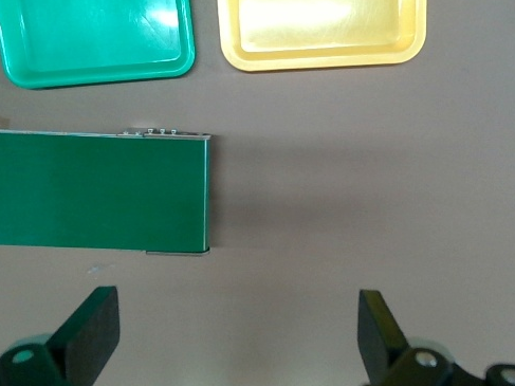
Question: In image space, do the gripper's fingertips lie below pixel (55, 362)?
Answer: no

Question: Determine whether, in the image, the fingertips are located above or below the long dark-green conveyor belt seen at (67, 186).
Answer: below

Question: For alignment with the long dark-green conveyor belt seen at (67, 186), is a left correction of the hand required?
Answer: yes

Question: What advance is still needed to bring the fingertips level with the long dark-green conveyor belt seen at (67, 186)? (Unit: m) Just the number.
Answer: 0.352

